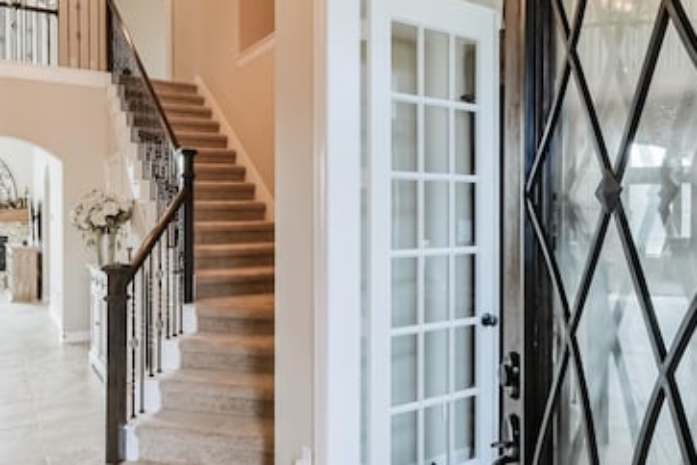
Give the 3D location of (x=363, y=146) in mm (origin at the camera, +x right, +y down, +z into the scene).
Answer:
(60, -357, 2336)

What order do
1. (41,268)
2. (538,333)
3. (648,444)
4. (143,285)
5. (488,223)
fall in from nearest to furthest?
(648,444)
(538,333)
(488,223)
(143,285)
(41,268)

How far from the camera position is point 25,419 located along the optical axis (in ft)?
12.9

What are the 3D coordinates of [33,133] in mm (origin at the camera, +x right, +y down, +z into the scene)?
(-3565, -1125, 6201)

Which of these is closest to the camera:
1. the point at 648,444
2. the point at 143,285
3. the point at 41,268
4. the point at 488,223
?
the point at 648,444

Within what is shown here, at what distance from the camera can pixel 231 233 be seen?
4872mm

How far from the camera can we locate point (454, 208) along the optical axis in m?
2.63

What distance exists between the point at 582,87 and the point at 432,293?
1795 millimetres

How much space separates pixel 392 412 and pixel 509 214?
67.1 inches

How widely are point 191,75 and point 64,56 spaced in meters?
1.71

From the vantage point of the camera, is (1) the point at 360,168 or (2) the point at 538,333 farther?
(1) the point at 360,168

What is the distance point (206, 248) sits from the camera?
446cm

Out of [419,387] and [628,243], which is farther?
[419,387]

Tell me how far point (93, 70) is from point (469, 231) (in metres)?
6.25

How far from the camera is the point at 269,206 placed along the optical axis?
5.53 metres

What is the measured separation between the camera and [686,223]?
0.77m

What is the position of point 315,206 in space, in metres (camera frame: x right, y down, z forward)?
(-0.14, -0.11, 2.32)

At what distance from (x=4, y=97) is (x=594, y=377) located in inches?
269

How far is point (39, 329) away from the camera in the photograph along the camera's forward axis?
7044 mm

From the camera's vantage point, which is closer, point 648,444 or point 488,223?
point 648,444

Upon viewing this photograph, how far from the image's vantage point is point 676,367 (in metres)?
0.75

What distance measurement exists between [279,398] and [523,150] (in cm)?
203

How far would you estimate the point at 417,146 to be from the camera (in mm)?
2501
